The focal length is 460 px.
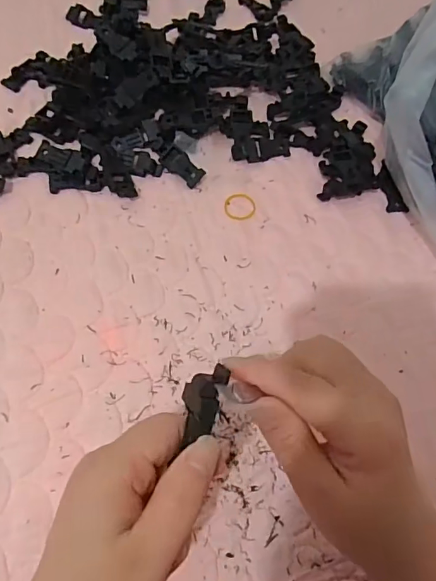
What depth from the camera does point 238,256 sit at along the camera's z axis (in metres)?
0.38

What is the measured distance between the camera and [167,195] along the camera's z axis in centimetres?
41.0

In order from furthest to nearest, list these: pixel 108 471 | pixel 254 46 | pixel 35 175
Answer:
pixel 254 46
pixel 35 175
pixel 108 471

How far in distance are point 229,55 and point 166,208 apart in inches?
7.38

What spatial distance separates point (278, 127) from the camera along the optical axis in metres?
0.46

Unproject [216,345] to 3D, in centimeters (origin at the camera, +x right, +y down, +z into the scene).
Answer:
(-0.1, 4.1, 33.9)

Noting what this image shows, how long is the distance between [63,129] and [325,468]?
0.39 metres

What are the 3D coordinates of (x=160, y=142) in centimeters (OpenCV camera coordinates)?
(-5.3, -13.7, 42.3)

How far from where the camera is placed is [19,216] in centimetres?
38.8

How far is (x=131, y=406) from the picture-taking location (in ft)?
1.03

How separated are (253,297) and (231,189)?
4.34 inches

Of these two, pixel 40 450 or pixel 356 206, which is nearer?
pixel 40 450

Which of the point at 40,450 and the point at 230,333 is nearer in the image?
the point at 40,450

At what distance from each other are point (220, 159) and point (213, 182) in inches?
1.24

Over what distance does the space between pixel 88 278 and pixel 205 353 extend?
0.367ft

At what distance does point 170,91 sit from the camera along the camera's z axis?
445 mm

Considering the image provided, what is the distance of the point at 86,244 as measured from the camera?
37.9 centimetres

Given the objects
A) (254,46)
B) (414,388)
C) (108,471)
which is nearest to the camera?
(108,471)

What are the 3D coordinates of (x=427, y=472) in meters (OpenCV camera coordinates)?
(0.144, 0.125, 0.313)

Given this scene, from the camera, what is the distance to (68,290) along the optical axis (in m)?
0.36

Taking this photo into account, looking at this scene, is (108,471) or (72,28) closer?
(108,471)

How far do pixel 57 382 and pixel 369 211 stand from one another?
0.30m

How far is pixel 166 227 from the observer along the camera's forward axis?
39.2 cm
